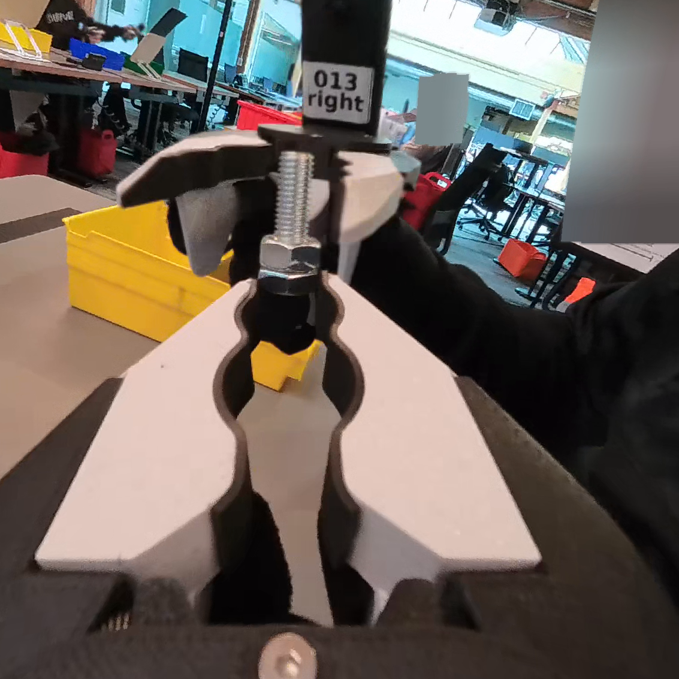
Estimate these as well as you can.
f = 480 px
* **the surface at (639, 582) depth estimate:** 0.065 m.
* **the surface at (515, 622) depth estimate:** 0.059 m.
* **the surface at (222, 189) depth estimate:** 0.212 m.
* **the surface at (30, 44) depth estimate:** 2.342 m.
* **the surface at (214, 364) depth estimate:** 0.096 m.
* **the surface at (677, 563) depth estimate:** 0.253 m.
